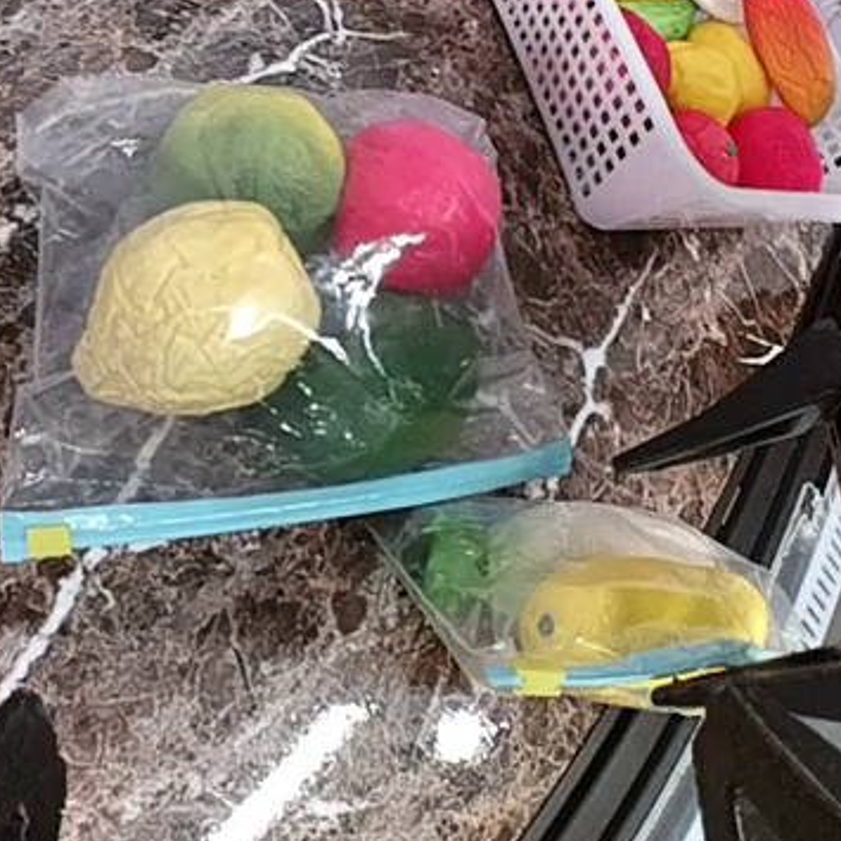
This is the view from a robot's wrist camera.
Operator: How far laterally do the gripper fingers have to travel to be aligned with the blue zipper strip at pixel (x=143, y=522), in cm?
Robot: Measured left/right from the fingertips, the blue zipper strip at pixel (x=143, y=522) sits 7.6 cm to the left.
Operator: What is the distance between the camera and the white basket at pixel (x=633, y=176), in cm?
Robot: Along the camera's viewing axis, the white basket is 38.4 cm out.
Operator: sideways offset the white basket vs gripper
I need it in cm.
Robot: Lining my fingers up with the white basket takes a sideways move of 12.9 cm to the right.
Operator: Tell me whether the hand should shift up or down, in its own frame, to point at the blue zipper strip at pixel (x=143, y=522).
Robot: For pointing at the blue zipper strip at pixel (x=143, y=522), the required vertical shift in the gripper's frame is down.
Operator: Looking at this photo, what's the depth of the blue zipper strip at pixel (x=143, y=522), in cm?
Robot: The distance between the camera and the blue zipper strip at pixel (x=143, y=522) comes out to 25.6 cm.
